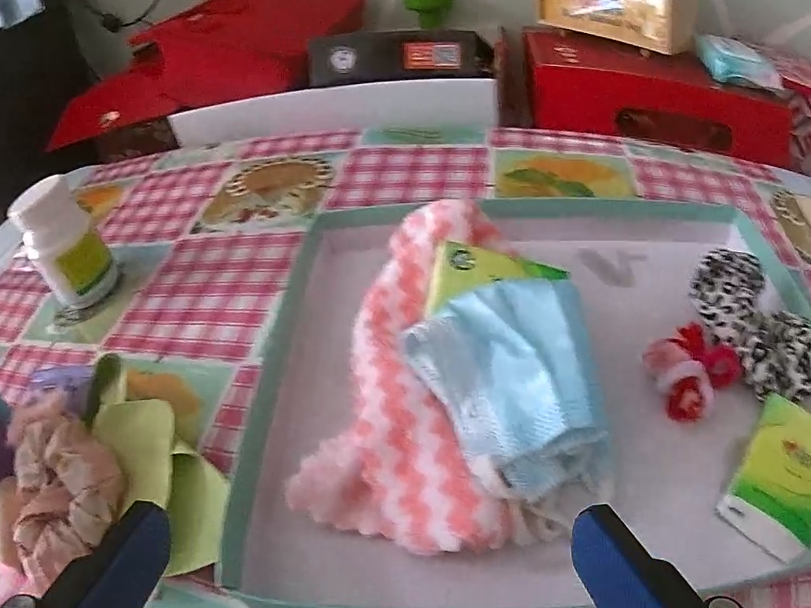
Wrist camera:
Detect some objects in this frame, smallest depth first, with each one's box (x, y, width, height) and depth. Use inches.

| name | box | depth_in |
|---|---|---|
| blue face mask | [403, 279, 209, 243] | 6.9 |
| red hair tie | [643, 323, 99, 99] | 7.0 |
| pink striped cloth | [285, 200, 279, 355] | 7.1 |
| beige scrunchie | [8, 395, 117, 194] | 7.7 |
| green packet | [425, 241, 144, 76] | 8.4 |
| white plastic bottle | [8, 176, 110, 133] | 11.7 |
| red box | [524, 29, 267, 138] | 16.5 |
| black box | [308, 30, 186, 57] | 17.3 |

